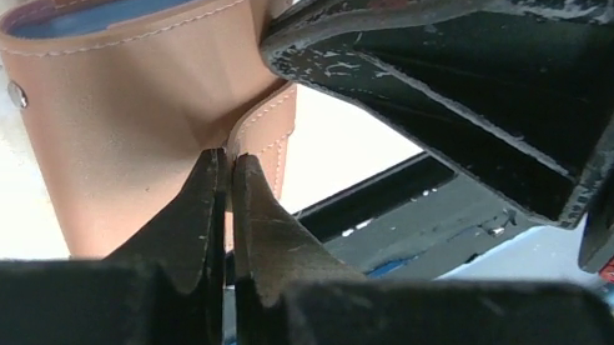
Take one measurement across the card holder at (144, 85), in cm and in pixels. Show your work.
Real span ≈ 6.3 cm
Edges: (28, 137), (268, 71)
Span in pixels = √((268 - 28)² + (137 - 71)²) = 249 px
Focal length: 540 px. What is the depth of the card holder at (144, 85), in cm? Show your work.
Distance = focal length · real span / span in pixels = 540 · 6.3 / 249 = 13.7 cm
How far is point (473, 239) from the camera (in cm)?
33.5
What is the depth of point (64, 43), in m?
0.11
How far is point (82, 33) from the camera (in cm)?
11.8
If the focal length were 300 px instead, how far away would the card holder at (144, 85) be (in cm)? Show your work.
Distance = focal length · real span / span in pixels = 300 · 6.3 / 249 = 7.6 cm
